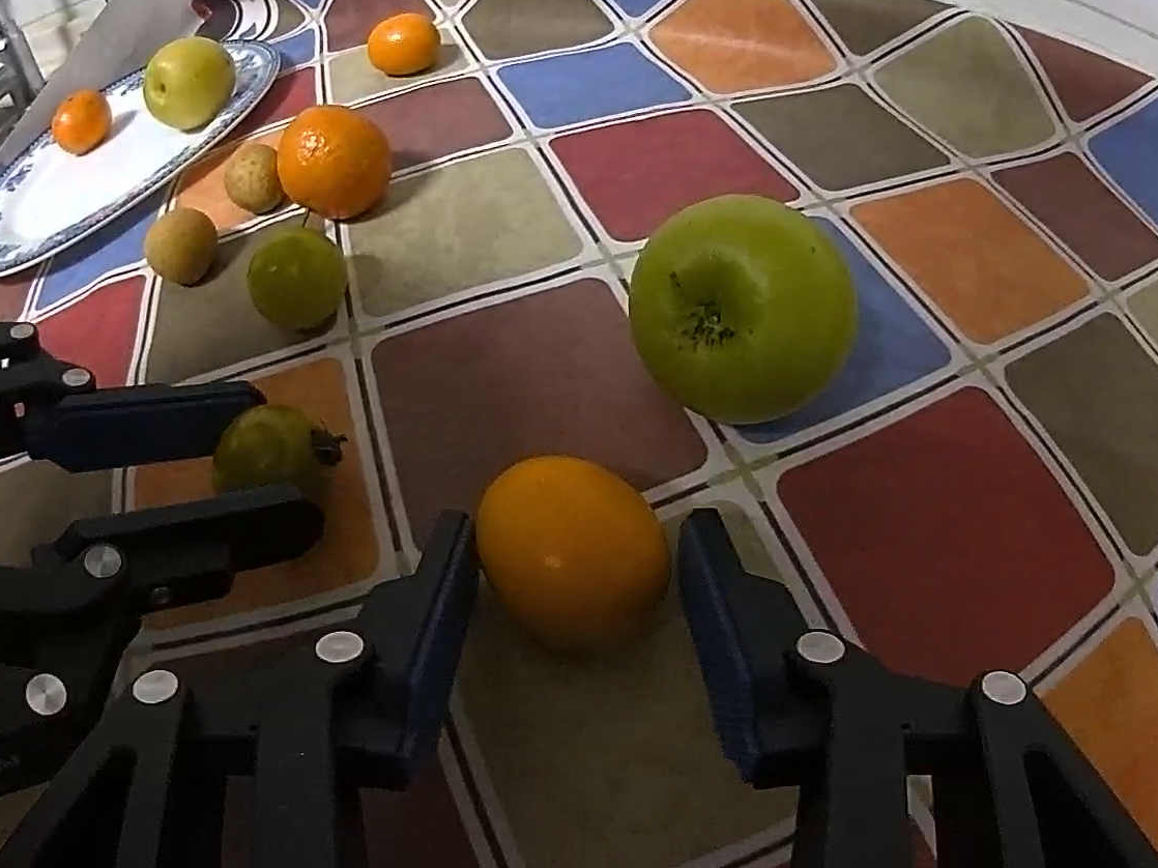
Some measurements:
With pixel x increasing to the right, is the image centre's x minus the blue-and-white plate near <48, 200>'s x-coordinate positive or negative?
positive
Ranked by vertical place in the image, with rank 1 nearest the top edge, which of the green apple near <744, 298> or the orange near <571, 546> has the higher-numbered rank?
the orange
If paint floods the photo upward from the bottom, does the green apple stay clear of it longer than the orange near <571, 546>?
yes
